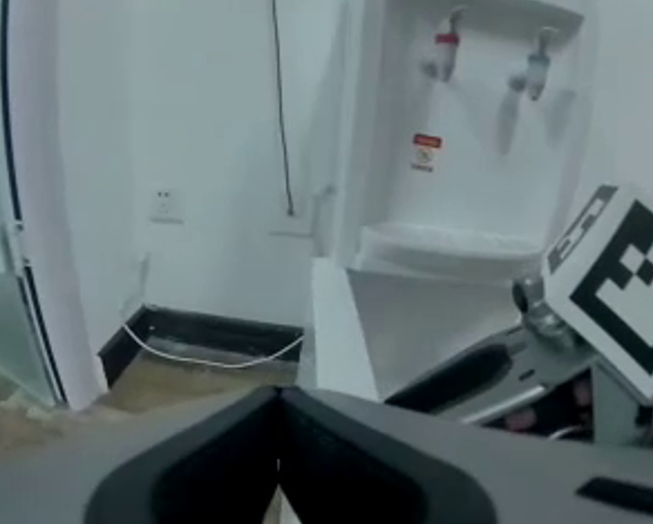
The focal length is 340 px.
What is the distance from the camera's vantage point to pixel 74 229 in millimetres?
498

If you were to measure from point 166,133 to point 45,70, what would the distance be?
0.287 meters

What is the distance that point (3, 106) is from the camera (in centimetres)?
31.6

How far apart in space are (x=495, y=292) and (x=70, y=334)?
2.369 ft

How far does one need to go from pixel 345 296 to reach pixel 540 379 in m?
0.228

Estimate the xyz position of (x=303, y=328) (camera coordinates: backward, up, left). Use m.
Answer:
(-0.838, -0.165, 0.056)

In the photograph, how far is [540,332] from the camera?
0.184 metres

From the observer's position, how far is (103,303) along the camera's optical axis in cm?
62.2

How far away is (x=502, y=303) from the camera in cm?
47.1

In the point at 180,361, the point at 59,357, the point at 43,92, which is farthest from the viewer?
the point at 180,361

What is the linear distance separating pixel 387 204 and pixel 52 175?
0.517 m

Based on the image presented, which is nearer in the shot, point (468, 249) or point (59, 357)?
point (468, 249)

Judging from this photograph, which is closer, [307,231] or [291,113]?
[291,113]

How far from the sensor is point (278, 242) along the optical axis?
736mm

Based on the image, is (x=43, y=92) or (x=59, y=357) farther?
(x=59, y=357)

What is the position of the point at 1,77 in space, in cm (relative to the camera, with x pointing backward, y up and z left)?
(-29.8, 25.7, 45.3)

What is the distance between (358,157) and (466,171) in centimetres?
14.5

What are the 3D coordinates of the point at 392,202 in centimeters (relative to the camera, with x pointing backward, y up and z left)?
(-43.0, 7.5, -8.5)

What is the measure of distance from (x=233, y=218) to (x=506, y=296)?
1.757 ft

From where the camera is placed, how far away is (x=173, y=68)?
563 millimetres

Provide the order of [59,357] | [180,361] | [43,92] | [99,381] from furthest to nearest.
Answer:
[180,361] > [99,381] > [59,357] > [43,92]

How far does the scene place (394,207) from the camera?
0.433 m

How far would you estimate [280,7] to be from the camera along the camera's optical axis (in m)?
0.523
